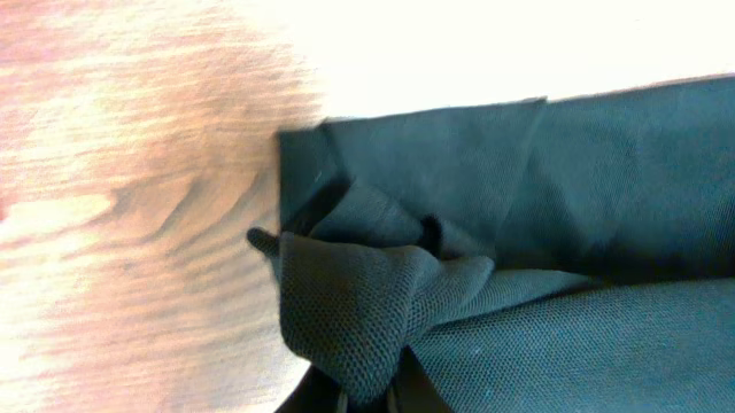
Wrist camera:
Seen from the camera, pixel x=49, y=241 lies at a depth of 17.1 centimetres.
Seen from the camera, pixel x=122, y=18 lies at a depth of 15.5 centimetres.
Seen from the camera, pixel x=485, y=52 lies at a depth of 17.0 centimetres.
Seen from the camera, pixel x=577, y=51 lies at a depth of 17.3 centimetres.
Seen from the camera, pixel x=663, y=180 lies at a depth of 18.4 centimetres.
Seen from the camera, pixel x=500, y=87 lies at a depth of 17.4 centimetres.
